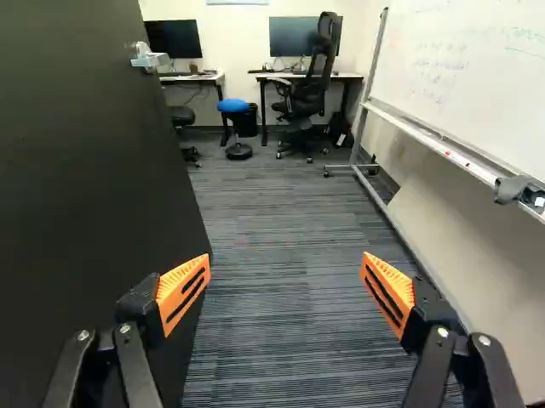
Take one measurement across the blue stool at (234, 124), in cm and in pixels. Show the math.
True span ≈ 60.6 cm
Edge pixels: (232, 99), (237, 159)
Apparent span = √((237 − 232)² + (159 − 99)²) = 60 px
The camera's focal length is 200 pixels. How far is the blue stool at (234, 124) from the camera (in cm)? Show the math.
Depth = focal length × true span ÷ apparent span = 200 × 60.6 ÷ 60 = 202.0 cm
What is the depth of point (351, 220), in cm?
153.2
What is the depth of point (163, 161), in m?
0.659
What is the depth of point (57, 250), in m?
0.296
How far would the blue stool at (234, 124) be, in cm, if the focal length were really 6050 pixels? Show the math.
Depth = focal length × true span ÷ apparent span = 6050 × 60.6 ÷ 60 = 6110.5 cm
